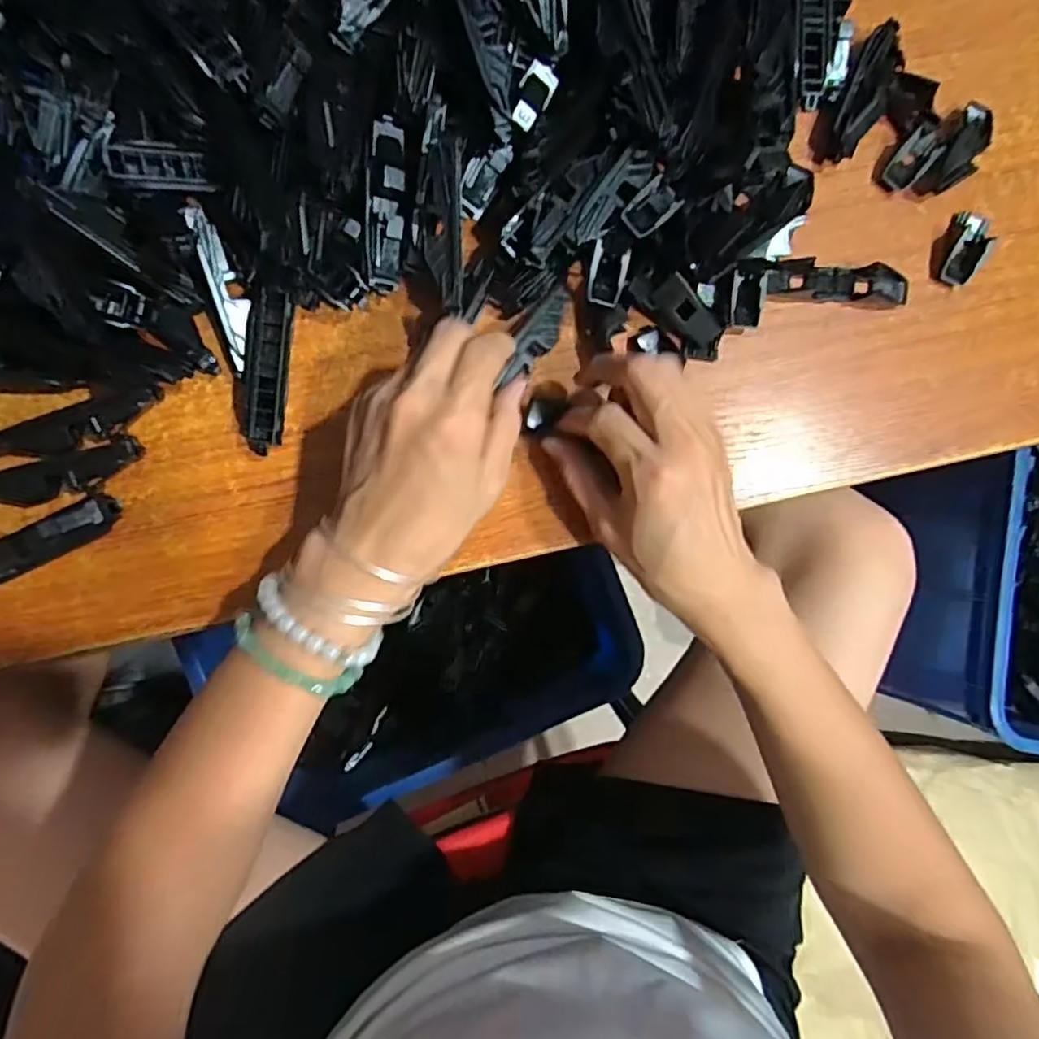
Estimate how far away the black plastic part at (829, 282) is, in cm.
34.3
